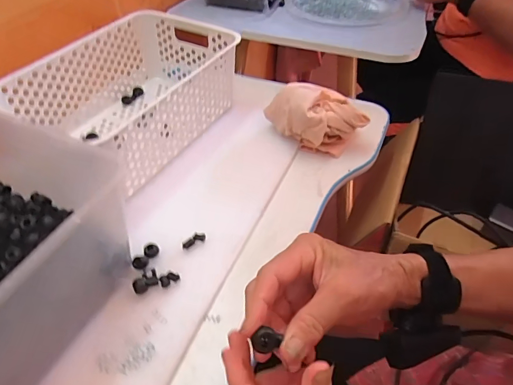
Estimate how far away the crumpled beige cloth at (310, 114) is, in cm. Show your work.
Edges: (276, 94), (351, 137)
Actual size ≈ 12.4 cm
Apparent size = √((351 - 276)² + (137 - 94)²) = 86 px
Focal length ≈ 390 px
Distance from the camera = focal length · actual size / apparent size = 390 · 12.4 / 86 = 56.2 cm
